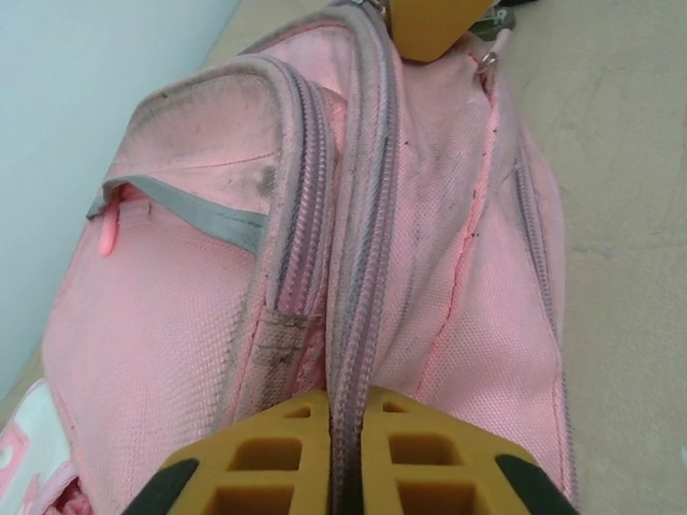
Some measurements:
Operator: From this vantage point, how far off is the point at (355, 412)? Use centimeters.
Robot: I'd estimate 7.9 centimeters.
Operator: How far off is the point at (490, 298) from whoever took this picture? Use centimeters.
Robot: Approximately 11.9 centimeters.
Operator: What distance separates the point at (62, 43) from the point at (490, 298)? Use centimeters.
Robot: My estimate is 63.1 centimeters.
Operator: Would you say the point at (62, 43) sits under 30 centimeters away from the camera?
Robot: No
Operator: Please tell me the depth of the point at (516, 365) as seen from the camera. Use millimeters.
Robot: Estimated at 117 millimeters.
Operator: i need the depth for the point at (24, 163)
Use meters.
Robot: Somewhere near 0.499 meters.
